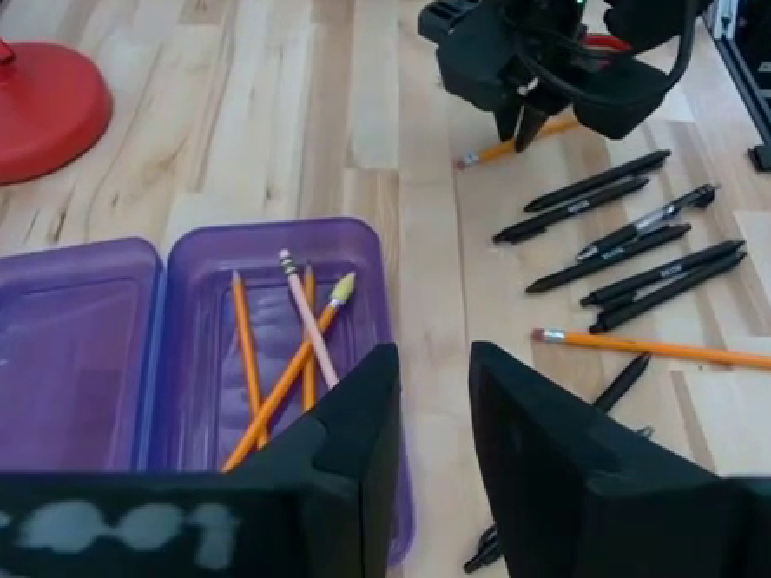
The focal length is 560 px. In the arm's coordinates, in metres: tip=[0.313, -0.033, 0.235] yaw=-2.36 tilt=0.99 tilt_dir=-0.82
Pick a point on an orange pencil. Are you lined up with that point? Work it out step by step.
Orange pencil: at (344, 285)
Where the gripper would land if it went straight down: (389, 570)
Offset right in the image ~ -0.032 m
Offset up in the image ~ 0.168 m
Image right, in the arm's axes = (cos(yaw), sin(yaw)) = (cos(-2.36), sin(-2.36)) = (-0.710, -0.704)
Image up, in the arm's axes = (-sin(yaw), cos(yaw)) = (0.704, -0.710)
Move = offset right * image right + offset up * image up = -0.032 * (-0.710, -0.704) + 0.168 * (0.704, -0.710) = (0.141, -0.097) m
Target = tip + move = (0.313, -0.033) + (0.141, -0.097) = (0.454, -0.130) m
Length of the move = sqrt(0.141**2 + (-0.097)**2) = 0.171 m
Lined up (within 0.02 m)? 0.171 >= 0.02, so no
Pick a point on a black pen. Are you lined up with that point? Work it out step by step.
Black pen: at (527, 229)
Where the gripper would land if it went straight down: (389, 570)
Offset right in the image ~ 0.102 m
Offset up in the image ~ 0.227 m
Image right, in the arm's axes = (cos(yaw), sin(yaw)) = (cos(-2.36), sin(-2.36)) = (-0.710, -0.704)
Image up, in the arm's axes = (-sin(yaw), cos(yaw)) = (0.704, -0.710)
Move = offset right * image right + offset up * image up = 0.102 * (-0.710, -0.704) + 0.227 * (0.704, -0.710) = (0.087, -0.233) m
Target = tip + move = (0.313, -0.033) + (0.087, -0.233) = (0.400, -0.266) m
Length of the move = sqrt(0.087**2 + (-0.233)**2) = 0.249 m
Lined up (within 0.02 m)? 0.249 >= 0.02, so no
